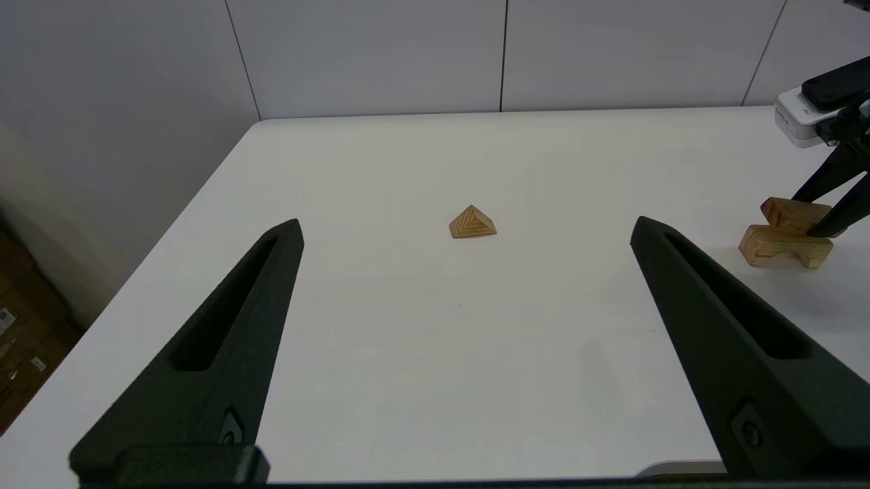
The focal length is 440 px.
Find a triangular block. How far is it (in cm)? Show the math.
Pixel: (472, 222)
Edge pixels: (449, 224), (490, 218)
Size in the image = √((490 − 449)² + (224 − 218)²) = 41 px
Actual size ≈ 4.4 cm
Depth = focal length × actual size ÷ size in the image = 440 × 4.4 ÷ 41 = 47.2 cm
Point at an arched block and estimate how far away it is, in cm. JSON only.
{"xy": [782, 246], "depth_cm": 39.8}
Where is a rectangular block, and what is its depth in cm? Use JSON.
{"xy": [788, 212], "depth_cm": 39.2}
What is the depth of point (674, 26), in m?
0.64
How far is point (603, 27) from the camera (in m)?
0.64
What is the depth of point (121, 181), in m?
0.81
